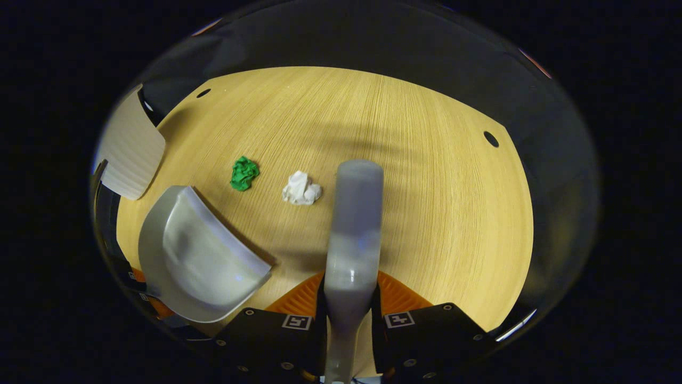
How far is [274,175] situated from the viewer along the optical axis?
0.583 feet

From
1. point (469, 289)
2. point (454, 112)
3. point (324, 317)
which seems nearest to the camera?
point (324, 317)

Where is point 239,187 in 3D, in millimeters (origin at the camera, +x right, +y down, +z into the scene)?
(-114, -11, 165)

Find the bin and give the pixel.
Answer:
[130, 152]

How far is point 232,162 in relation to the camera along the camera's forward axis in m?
0.178

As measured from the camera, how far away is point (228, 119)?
7.83 inches

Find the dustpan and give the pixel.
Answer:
(197, 256)

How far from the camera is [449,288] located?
147 mm

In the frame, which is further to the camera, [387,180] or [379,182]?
[387,180]

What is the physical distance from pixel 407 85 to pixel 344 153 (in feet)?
0.836

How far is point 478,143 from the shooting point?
228mm

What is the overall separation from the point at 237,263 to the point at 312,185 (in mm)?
128

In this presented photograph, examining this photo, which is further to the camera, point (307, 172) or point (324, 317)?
point (307, 172)

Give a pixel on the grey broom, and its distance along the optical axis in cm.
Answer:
(354, 224), 10.5 cm

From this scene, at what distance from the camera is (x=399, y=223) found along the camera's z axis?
6.78 inches

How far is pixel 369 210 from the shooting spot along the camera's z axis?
10.7 cm

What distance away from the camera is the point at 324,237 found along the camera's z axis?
0.162 metres

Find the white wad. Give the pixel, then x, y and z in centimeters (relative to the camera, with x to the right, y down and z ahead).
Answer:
(301, 189), at (-4.0, -0.8, 16.7)

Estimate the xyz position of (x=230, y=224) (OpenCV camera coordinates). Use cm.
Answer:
(-12.3, 3.5, 15.7)

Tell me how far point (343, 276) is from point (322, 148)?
0.514ft

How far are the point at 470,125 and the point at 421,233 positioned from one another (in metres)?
0.282
